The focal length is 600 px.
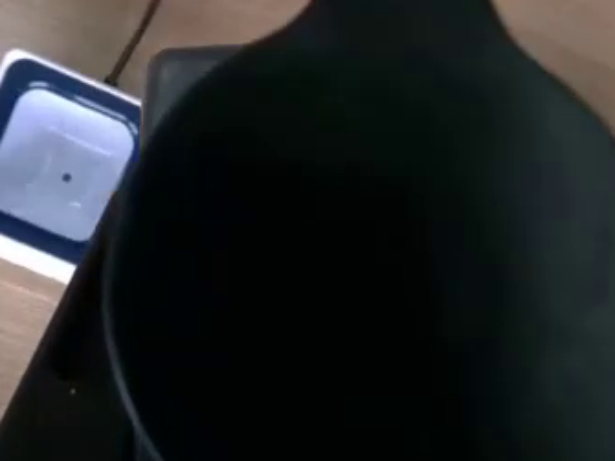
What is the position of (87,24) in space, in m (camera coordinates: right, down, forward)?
(-0.148, -0.139, 0.381)

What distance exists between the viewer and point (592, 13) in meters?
0.511

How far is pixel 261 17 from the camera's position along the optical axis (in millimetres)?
423

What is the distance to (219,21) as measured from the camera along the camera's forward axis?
0.413 meters

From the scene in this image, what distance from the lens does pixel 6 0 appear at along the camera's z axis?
1.202ft

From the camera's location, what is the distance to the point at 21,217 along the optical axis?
0.310 metres

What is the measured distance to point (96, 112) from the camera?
0.331 m

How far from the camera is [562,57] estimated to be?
501 millimetres

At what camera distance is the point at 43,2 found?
0.374 metres

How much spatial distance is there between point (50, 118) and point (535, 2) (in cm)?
37.8

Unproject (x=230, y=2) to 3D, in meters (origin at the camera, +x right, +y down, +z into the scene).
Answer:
(-0.055, -0.160, 0.416)

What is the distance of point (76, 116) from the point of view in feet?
1.074

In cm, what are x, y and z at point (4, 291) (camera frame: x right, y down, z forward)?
(-19.6, 4.0, 35.9)
